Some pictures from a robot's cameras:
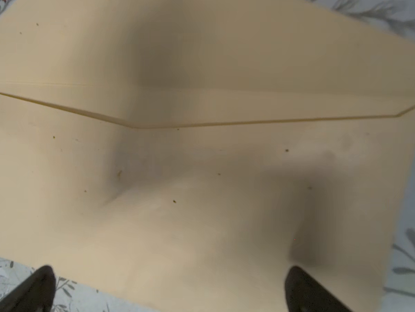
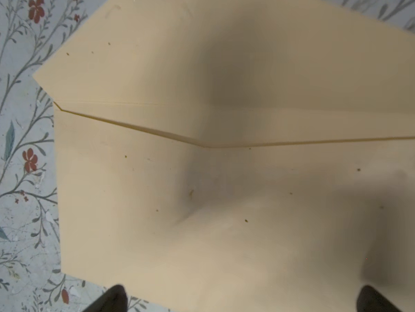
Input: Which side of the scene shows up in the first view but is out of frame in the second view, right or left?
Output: right
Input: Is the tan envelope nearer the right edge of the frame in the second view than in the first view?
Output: yes
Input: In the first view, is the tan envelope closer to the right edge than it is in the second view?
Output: no
